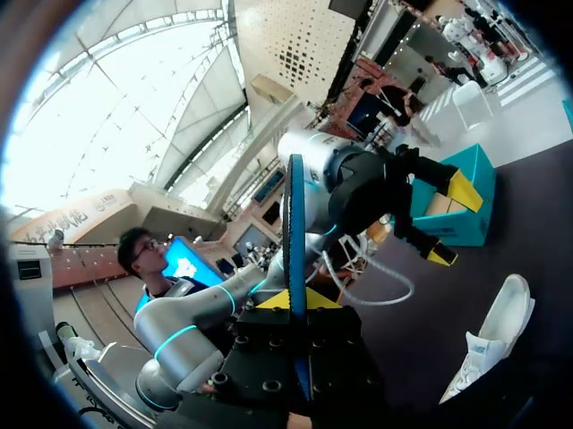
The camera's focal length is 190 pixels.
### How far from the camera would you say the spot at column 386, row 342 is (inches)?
Depth: 16.8 in.

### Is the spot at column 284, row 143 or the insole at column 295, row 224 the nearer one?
Going with the insole at column 295, row 224.

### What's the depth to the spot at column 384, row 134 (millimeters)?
I'd say 5433 mm.

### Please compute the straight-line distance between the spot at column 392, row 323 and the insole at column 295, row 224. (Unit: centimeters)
approx 56.7 cm

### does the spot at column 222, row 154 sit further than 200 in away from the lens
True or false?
True

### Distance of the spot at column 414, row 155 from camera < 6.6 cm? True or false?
False

